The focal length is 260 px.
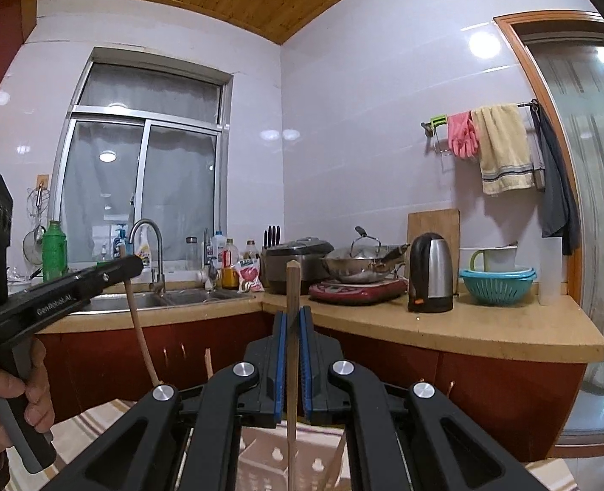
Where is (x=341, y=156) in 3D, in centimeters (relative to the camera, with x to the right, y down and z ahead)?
(23.5, -53.3, 148.2)

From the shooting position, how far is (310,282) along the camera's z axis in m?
1.14

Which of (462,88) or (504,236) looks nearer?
(504,236)

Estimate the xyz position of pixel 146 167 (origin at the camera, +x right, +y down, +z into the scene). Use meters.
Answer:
(-0.983, -0.507, 1.395)

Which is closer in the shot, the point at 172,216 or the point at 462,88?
the point at 462,88

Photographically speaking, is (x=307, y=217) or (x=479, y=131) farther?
(x=307, y=217)

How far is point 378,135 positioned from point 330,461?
140.4cm

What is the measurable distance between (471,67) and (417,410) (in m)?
1.42

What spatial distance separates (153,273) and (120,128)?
3.349ft

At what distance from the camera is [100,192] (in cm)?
119.9

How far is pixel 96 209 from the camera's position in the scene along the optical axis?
3.876ft

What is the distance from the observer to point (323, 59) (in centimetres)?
156.3

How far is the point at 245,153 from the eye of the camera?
1.71 metres

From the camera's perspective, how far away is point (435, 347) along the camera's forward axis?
0.50m

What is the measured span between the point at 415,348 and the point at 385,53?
5.061 ft

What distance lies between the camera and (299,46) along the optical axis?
1766 mm

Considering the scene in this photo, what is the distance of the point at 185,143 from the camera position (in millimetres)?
1591

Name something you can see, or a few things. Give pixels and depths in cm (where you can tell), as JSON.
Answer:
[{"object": "L-shaped counter", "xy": [481, 328], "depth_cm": 48.6}, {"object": "teal colander", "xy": [498, 285], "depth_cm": 62.0}, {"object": "wok", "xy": [358, 264], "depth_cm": 94.1}, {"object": "striped cloth", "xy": [91, 421]}, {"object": "kettle", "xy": [431, 272], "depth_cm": 68.6}, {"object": "rice cooker", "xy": [311, 267], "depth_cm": 114.9}]
